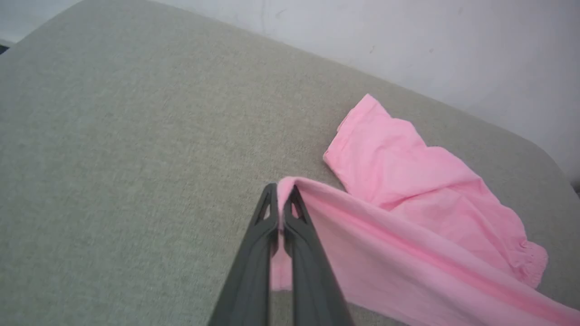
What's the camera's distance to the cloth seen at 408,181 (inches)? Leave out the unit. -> 10.3
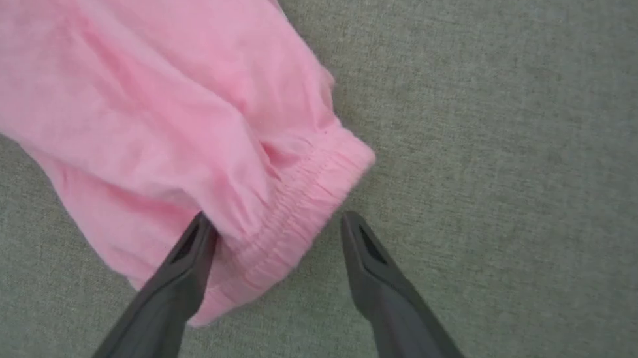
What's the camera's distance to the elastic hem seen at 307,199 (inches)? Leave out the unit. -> 4.5
